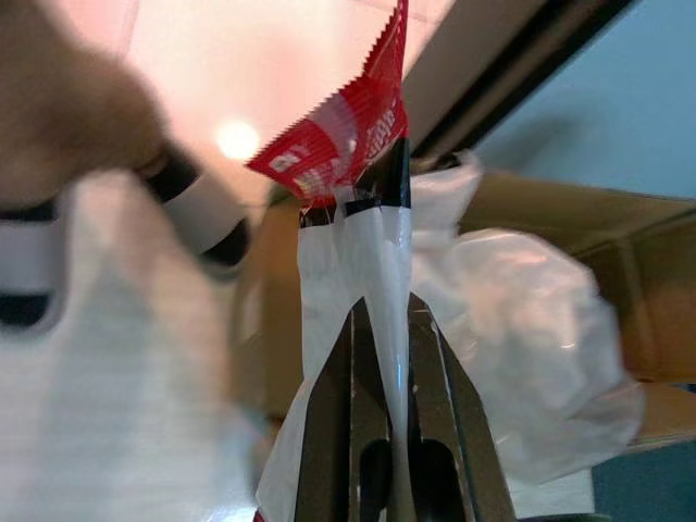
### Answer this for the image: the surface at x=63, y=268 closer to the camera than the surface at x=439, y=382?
nope

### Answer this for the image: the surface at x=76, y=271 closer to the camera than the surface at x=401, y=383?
nope

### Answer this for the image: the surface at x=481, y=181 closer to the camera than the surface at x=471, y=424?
nope

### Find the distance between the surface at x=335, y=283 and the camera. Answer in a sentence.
As far as I can tell, the surface at x=335, y=283 is 123 mm from the camera.

